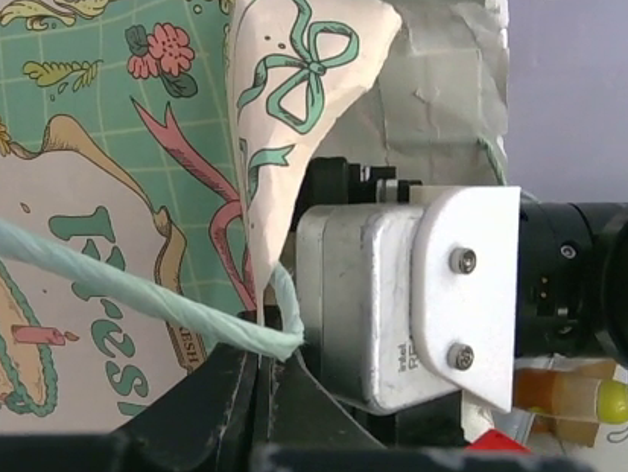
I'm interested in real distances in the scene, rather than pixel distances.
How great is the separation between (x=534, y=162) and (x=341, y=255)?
2.718 feet

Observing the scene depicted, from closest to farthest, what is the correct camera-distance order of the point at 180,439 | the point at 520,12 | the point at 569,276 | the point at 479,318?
the point at 180,439 → the point at 479,318 → the point at 569,276 → the point at 520,12

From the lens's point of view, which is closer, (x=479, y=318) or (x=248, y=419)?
(x=248, y=419)

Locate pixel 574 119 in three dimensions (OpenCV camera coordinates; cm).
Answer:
(34.3, -15.3, 81.1)

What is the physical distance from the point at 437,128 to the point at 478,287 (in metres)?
0.101

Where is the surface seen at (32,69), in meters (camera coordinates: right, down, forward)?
(-0.079, -0.047, 0.165)

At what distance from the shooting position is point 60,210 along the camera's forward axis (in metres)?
0.168

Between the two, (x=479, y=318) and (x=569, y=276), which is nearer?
(x=479, y=318)

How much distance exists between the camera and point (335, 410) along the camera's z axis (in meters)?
0.086

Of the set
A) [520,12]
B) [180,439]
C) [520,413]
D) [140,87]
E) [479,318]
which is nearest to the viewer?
[180,439]

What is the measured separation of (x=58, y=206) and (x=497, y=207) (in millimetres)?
119

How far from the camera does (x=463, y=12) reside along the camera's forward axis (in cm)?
19.3

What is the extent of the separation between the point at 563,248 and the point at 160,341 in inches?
5.16

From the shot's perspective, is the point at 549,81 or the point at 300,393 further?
the point at 549,81

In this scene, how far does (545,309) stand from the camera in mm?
197

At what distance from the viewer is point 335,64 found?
12.3 centimetres

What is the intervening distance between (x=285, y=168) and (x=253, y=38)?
0.089 ft

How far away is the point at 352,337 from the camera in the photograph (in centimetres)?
11.8

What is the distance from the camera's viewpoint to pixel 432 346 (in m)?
0.115

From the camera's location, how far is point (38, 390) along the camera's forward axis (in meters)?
0.192

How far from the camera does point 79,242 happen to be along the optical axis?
16.4cm

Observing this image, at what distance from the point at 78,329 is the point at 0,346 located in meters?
0.043

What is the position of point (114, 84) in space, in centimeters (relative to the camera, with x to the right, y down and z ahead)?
(-5.1, -3.9, 15.2)
